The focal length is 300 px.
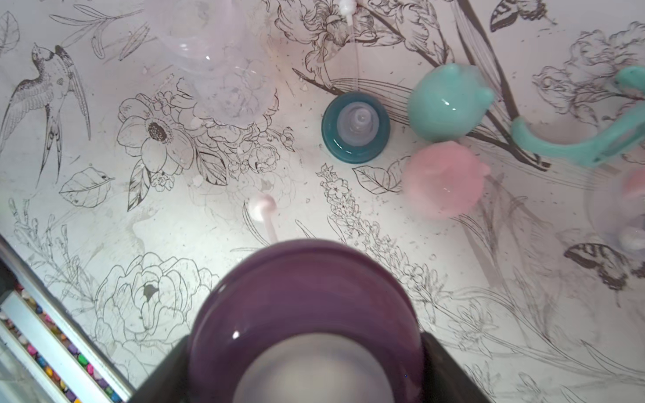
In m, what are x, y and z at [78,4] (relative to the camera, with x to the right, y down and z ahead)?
(-0.276, -0.208, 0.307)

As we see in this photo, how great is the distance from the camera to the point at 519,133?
0.957ft

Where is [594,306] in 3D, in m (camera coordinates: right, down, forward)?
(0.259, 0.093, 0.306)

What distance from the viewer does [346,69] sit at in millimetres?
310

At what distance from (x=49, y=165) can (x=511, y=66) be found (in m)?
0.499

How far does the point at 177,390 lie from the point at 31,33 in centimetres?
43.0

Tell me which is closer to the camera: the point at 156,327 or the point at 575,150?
the point at 575,150

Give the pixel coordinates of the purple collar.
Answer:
[303, 281]

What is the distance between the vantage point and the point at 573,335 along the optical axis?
0.304 metres

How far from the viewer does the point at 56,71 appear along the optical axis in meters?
0.304

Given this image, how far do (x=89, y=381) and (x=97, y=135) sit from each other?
0.234 m

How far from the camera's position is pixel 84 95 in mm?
303

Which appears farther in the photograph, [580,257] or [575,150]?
[580,257]

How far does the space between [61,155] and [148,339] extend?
0.671ft

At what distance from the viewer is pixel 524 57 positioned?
0.314m

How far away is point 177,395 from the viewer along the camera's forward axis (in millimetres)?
79

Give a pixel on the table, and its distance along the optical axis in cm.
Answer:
(164, 221), 30.0 cm

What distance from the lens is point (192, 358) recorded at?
8.0 cm
